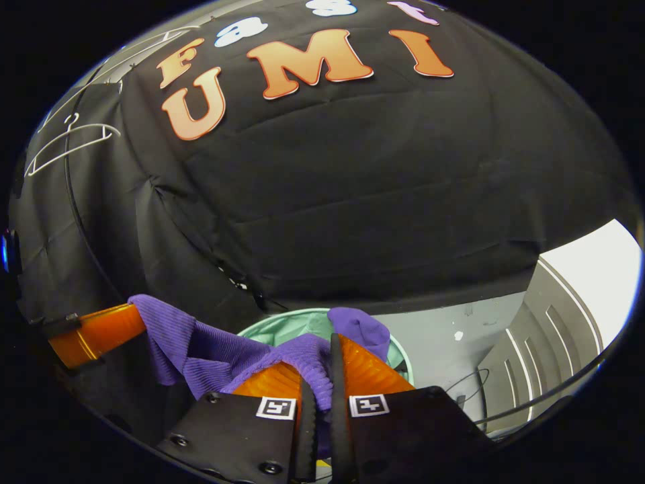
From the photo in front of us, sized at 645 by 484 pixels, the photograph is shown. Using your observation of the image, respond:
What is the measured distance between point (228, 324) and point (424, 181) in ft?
3.481

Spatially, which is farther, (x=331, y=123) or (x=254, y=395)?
(x=331, y=123)

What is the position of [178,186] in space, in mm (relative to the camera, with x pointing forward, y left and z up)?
(769, 631, 282)

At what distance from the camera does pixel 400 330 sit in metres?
1.031

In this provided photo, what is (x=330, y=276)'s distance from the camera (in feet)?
3.199

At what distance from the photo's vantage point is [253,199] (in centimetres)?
78.0

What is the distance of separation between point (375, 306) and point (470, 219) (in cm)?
73.2

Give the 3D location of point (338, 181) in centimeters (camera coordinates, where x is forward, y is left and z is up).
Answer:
(70.7, -5.4, 23.2)

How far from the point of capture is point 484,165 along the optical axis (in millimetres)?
582

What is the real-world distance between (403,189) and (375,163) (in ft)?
0.467

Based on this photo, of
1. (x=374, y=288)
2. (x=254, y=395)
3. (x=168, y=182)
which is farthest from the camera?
(x=374, y=288)

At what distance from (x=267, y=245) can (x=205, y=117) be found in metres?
0.650

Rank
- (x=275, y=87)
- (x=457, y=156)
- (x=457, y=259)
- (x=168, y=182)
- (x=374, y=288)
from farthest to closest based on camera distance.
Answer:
(x=374, y=288), (x=457, y=259), (x=168, y=182), (x=457, y=156), (x=275, y=87)

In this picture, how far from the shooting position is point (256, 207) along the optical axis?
0.798 metres

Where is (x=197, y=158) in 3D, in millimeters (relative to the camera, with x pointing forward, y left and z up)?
(690, 491, 379)

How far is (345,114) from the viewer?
56.4cm

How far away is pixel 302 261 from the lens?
36.85 inches

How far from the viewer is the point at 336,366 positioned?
97mm

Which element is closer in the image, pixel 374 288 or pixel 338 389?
pixel 338 389

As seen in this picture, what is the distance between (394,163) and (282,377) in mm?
718

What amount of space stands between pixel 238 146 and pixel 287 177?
228 mm

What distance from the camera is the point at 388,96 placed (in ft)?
1.674

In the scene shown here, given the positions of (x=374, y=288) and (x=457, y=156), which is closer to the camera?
(x=457, y=156)
